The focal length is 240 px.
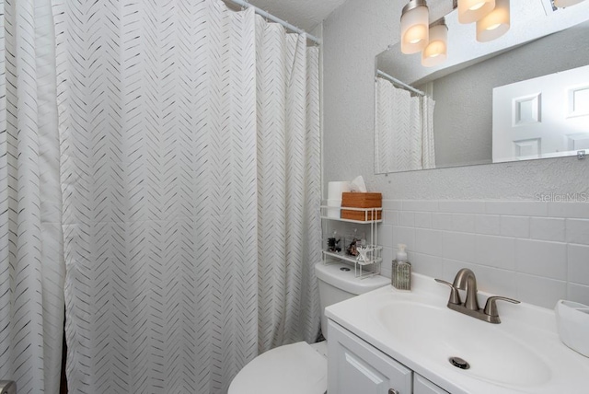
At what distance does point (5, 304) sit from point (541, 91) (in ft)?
5.80

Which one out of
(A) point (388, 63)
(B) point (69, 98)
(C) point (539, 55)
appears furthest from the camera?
(A) point (388, 63)

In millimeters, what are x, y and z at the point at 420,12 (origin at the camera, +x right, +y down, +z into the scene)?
(448, -657, 866)

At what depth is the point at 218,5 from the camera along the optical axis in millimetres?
1152

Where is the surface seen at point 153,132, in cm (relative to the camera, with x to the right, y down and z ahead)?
(-60, -27, 103)

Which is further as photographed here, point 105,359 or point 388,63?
point 388,63

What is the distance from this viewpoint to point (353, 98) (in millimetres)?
1306

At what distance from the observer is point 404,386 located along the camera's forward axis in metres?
0.57

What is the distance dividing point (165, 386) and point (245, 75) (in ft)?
4.83

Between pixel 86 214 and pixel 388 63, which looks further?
pixel 388 63

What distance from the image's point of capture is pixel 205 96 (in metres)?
1.13

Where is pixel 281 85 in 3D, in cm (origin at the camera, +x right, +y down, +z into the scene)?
(-7, -60, 131)

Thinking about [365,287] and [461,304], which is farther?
[365,287]

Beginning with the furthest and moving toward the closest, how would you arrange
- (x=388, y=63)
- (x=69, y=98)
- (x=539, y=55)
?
(x=388, y=63) > (x=69, y=98) > (x=539, y=55)

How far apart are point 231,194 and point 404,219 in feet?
2.65

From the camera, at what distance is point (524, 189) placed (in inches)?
29.1

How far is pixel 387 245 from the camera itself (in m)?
1.12

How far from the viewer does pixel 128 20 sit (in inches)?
38.1

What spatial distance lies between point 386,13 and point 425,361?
1.36 metres

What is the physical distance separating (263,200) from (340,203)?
15.9 inches

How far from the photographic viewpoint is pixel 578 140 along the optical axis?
654 millimetres

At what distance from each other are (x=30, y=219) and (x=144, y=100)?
0.57 metres

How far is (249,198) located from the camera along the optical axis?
3.97 ft
